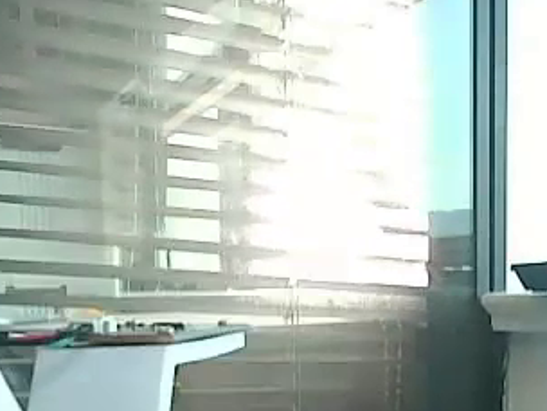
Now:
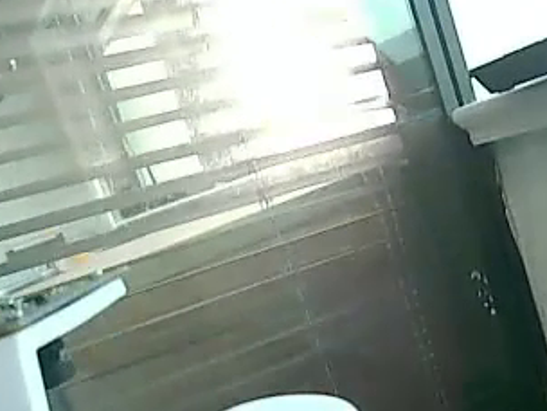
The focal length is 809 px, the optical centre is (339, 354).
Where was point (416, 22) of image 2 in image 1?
[474, 206]
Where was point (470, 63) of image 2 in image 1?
[512, 258]
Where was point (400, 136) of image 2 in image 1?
[427, 300]
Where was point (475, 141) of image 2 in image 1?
[495, 326]
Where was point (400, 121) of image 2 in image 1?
[431, 287]
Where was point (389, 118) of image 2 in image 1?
[422, 281]
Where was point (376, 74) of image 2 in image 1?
[421, 239]
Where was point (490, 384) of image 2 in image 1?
out of view
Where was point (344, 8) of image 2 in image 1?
[414, 177]
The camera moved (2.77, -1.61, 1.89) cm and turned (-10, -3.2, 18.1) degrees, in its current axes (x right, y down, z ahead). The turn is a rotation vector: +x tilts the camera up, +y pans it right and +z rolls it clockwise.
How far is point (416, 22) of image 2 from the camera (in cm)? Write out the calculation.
Match in image 1: (474, 206)
Lens distortion: small
Without the rotation = (474, 206) rotated by (10, 3.2, -18.1) degrees = (449, 9)
Disparity in x = 449 − 416 = 33 px
Pixels from centre = 449 − 339 = 110 px
Depth = (focal length × move right − pixels from centre × move ahead) ÷ disparity = (809 × 2.77 − 110 × 1.89) ÷ 33 = (2240.93 − 207.9) ÷ 33 = 2033.03 ÷ 33 = 61.6 cm
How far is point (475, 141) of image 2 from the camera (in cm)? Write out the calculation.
Match in image 1: (495, 326)
Lens distortion: small
Without the rotation = (495, 326) rotated by (10, 3.2, -18.1) degrees = (507, 127)
Disparity in x = 507 − 475 = 32 px
Pixels from centre = 507 − 339 = 168 px
Depth = (focal length × move right − pixels from centre × move ahead) ÷ disparity = (809 × 2.77 − 168 × 1.89) ÷ 32 = (2240.93 − 317.52) ÷ 32 = 1923.41 ÷ 32 = 60.1 cm
